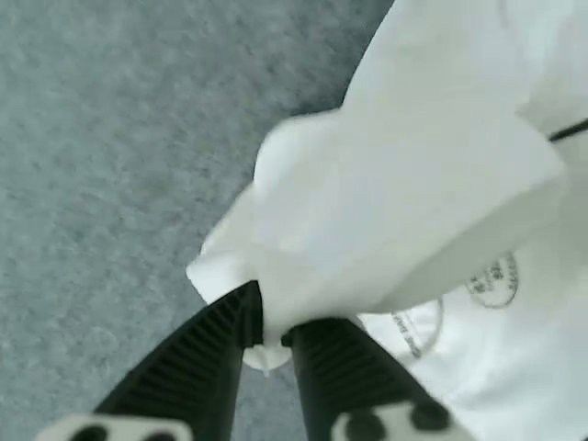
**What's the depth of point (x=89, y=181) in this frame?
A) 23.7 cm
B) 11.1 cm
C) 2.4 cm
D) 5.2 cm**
A) 23.7 cm

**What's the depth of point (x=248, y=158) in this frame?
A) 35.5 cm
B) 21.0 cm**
B) 21.0 cm

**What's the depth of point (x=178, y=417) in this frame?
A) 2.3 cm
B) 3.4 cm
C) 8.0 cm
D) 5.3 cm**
C) 8.0 cm

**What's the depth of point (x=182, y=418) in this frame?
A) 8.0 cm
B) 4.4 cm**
A) 8.0 cm

